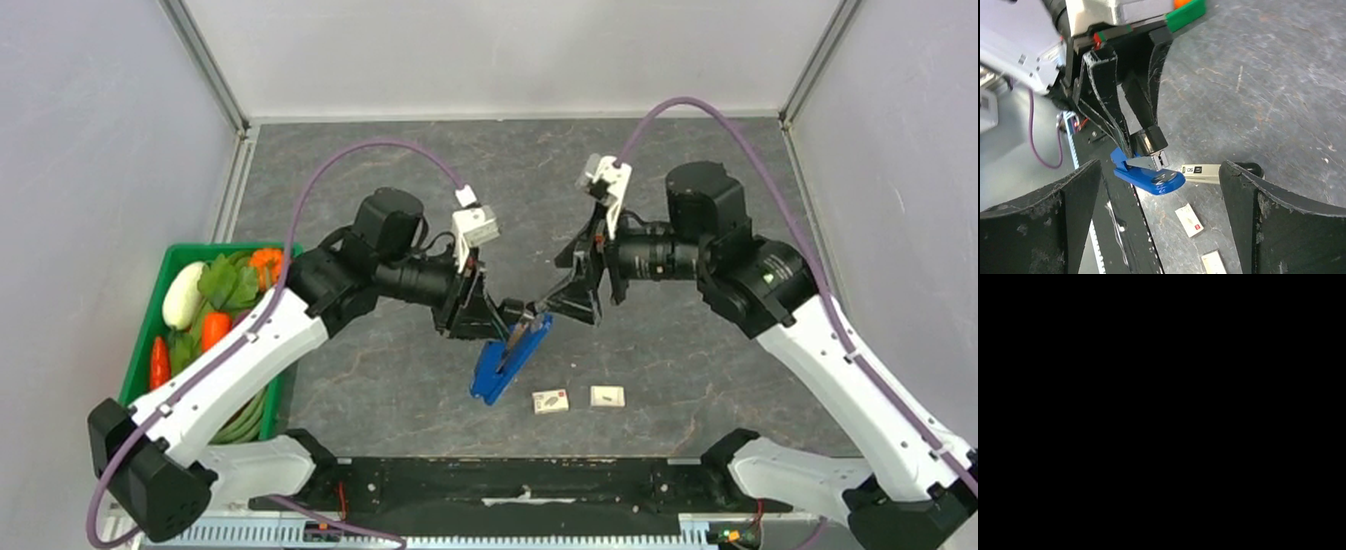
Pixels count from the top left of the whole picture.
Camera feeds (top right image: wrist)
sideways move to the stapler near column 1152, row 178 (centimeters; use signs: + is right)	-0.8
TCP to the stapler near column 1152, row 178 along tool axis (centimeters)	3.5
